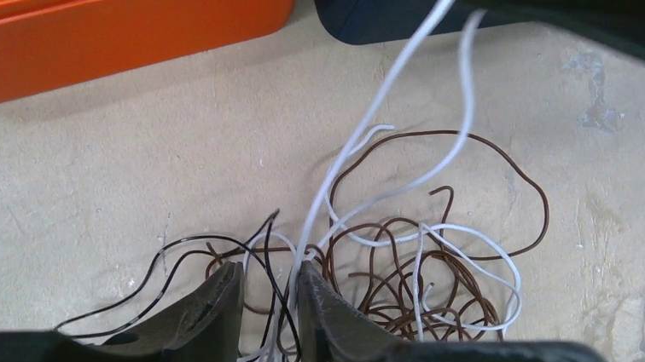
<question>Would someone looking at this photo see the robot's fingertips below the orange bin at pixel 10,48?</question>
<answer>yes</answer>
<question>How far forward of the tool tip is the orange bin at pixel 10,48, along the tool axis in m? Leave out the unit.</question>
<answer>0.059</answer>
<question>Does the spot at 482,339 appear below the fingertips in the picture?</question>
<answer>yes</answer>
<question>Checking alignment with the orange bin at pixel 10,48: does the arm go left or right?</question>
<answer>left</answer>
